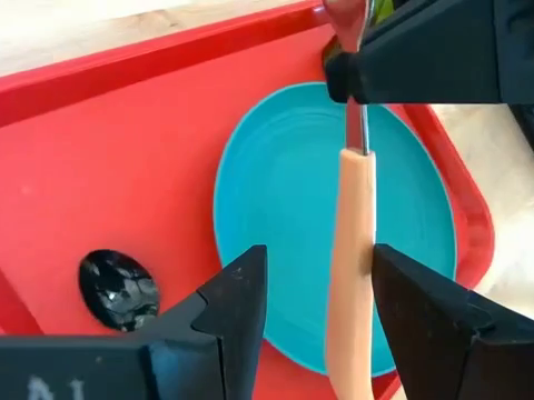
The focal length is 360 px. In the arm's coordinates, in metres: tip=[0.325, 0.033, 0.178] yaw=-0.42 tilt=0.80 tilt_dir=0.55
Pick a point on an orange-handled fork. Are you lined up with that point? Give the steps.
Orange-handled fork: at (352, 256)
Spot straight below the gripper: (320, 265)
Offset right in the picture ≈ 0.005 m
Offset up in the picture ≈ 0.002 m
Picture right, in the arm's axes = (cos(yaw), sin(yaw)) = (cos(-0.42), sin(-0.42)) = (0.913, -0.408)
Picture up, in the arm's axes = (-sin(yaw), cos(yaw)) = (0.408, 0.913)
Move = offset right × picture right + offset up × picture up = 0.005 × (0.913, -0.408) + 0.002 × (0.408, 0.913) = (0.005, 0.000) m
Target = tip + move = (0.325, 0.033) + (0.005, 0.000) = (0.330, 0.033) m
Distance to move = √(0.005² + 0.000²) = 0.005 m
Lined up (within 0.02 m)? 0.005 < 0.02, so yes
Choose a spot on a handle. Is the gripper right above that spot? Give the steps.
Handle: at (354, 223)
Spot straight below the gripper: (320, 265)
Offset right in the picture ≈ 0.004 m
Offset up in the picture ≈ 0.011 m
Picture right, in the arm's axes = (cos(yaw), sin(yaw)) = (cos(-0.42), sin(-0.42)) = (0.913, -0.408)
Picture up, in the arm's axes = (-sin(yaw), cos(yaw)) = (0.408, 0.913)
Move = offset right × picture right + offset up × picture up = 0.004 × (0.913, -0.408) + 0.011 × (0.408, 0.913) = (0.008, 0.008) m
Target = tip + move = (0.325, 0.033) + (0.008, 0.008) = (0.333, 0.041) m
Distance to move = √(0.008² + 0.008²) = 0.011 m
Lined up (within 0.02 m)? 0.011 < 0.02, so yes
